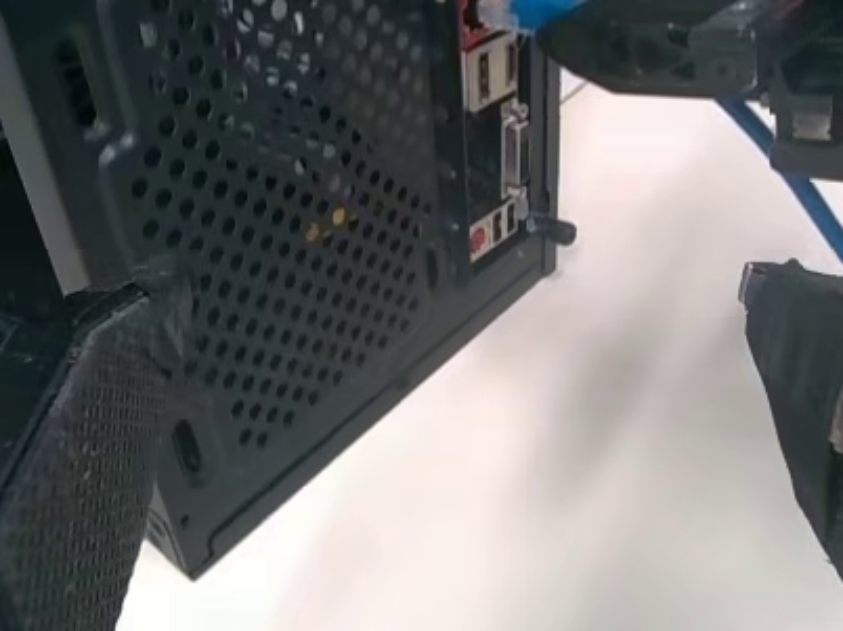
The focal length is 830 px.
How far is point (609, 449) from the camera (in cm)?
27.2
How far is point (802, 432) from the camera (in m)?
0.09
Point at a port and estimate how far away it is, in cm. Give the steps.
Pixel: (491, 68)
Edges: (490, 42), (490, 103)
Apparent span = 103 - 42 = 61 px
Real span ≈ 2.0 cm
Depth = focal length · real span / apparent span = 830 · 2.0 / 61 = 27.2 cm
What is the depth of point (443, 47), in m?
0.25
